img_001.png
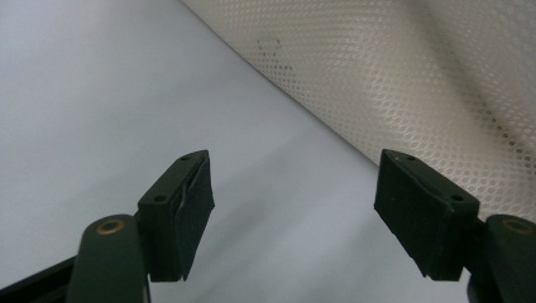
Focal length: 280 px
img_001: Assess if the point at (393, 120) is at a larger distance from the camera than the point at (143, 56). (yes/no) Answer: No
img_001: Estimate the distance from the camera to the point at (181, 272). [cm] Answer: About 7.4 centimeters
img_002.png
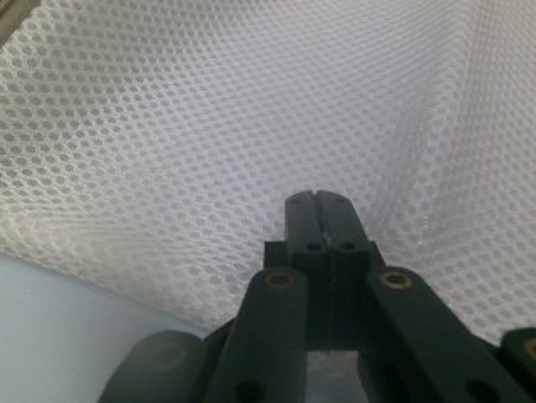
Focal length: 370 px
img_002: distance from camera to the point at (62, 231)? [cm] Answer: About 9.9 centimeters
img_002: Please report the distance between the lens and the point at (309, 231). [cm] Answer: About 8.4 centimeters
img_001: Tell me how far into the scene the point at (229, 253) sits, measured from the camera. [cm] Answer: About 14.0 centimeters
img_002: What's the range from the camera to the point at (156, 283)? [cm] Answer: About 9.2 centimeters
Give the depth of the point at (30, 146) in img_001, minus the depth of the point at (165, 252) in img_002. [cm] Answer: 5.0 centimeters
